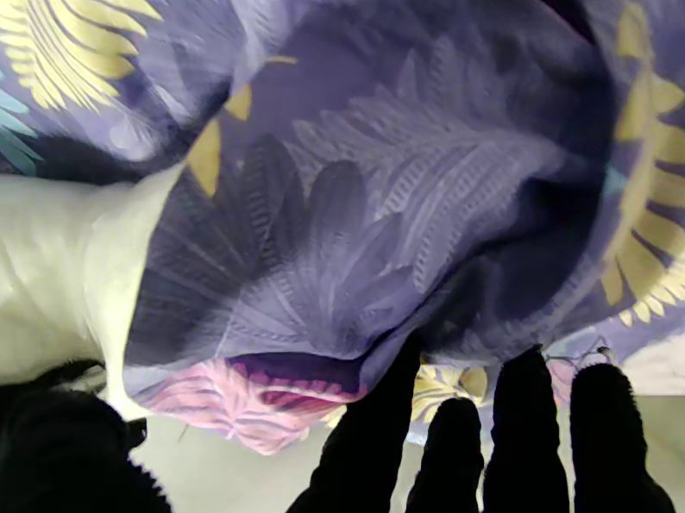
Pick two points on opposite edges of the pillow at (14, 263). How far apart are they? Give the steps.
Real size: about 9.4 cm
Endpoints: (5, 384), (22, 177)
Size in the image = sqrt((22 - 5)^2 + (384 - 177)^2) = 208 px
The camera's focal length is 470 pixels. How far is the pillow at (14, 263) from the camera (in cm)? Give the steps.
Depth = focal length * real size / size in the image = 470 * 9.4 / 208 = 21.2 cm
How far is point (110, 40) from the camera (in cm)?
16.3
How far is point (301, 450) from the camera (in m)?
0.740
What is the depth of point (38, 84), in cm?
18.3
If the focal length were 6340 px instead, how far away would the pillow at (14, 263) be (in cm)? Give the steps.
Depth = focal length * real size / size in the image = 6340 * 9.4 / 208 = 286.5 cm
